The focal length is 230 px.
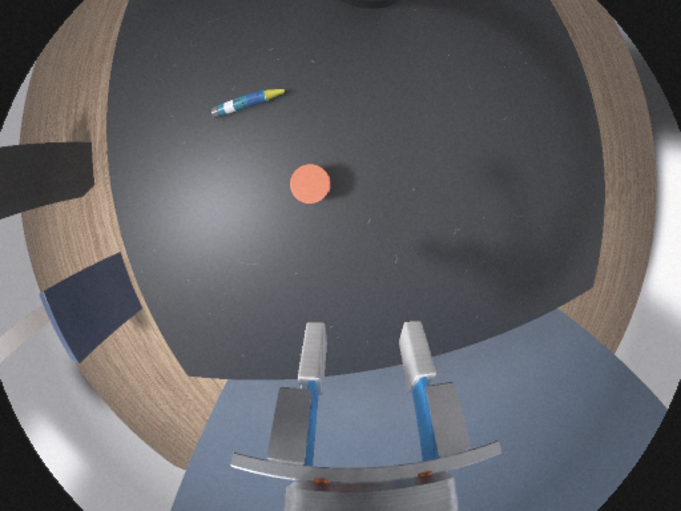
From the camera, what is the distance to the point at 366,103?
20.4 cm

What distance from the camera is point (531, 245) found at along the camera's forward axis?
0.253 metres

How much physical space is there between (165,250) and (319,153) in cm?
25.1

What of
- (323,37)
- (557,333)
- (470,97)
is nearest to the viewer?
(323,37)

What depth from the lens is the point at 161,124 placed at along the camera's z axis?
0.651ft

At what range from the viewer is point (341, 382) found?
1.430ft

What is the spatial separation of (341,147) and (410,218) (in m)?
0.110

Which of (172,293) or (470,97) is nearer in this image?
(470,97)

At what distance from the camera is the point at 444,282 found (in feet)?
0.880

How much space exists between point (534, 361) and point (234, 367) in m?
0.597

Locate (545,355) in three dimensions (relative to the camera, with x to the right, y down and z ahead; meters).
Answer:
(0.456, 0.223, 0.315)

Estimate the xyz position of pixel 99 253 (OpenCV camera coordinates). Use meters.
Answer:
(-1.618, -0.013, 0.881)

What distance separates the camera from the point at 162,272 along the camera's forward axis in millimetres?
263

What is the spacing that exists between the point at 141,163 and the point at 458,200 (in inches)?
16.88

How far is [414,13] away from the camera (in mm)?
157

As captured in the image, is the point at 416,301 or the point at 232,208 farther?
the point at 416,301

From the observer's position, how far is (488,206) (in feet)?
0.779

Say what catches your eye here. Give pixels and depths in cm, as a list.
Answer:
- marker (245, 101): 18.8 cm
- cylinder (310, 184): 19.6 cm
